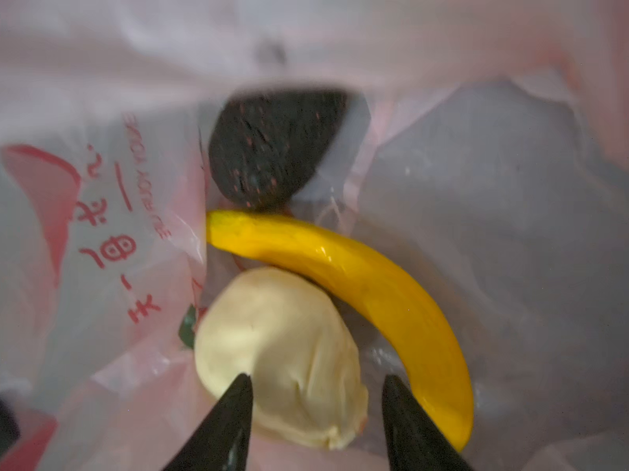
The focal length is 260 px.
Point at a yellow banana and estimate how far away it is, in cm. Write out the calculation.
Position in the image: (280, 241)
Edge pixels: (256, 214), (472, 395)
Span in pixels = sqrt((472 - 256)**2 + (395 - 214)**2) = 282 px
Real span ~ 13.7 cm
Distance = focal length * real span / span in pixels = 260 * 13.7 / 282 = 12.6 cm
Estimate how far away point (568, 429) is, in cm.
12.7
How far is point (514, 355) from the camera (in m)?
0.133
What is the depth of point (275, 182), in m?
0.136
